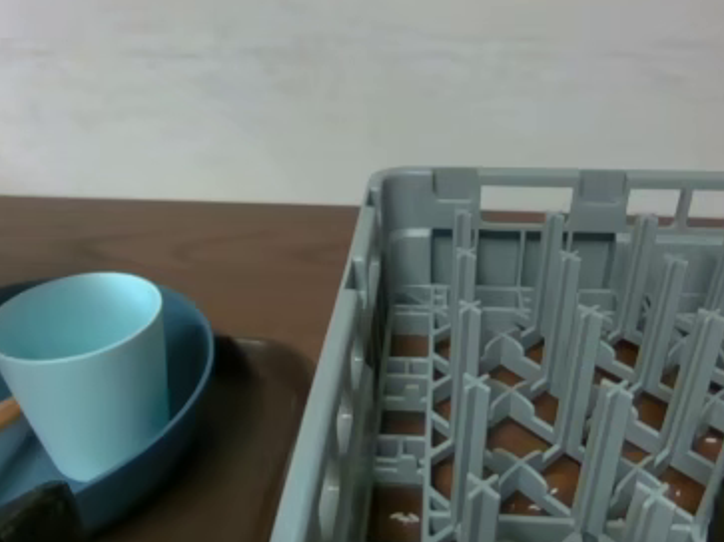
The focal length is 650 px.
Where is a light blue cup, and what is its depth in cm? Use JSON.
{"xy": [74, 337], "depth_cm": 30.9}
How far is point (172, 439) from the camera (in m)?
0.29
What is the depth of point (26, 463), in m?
0.33
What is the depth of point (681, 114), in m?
0.55
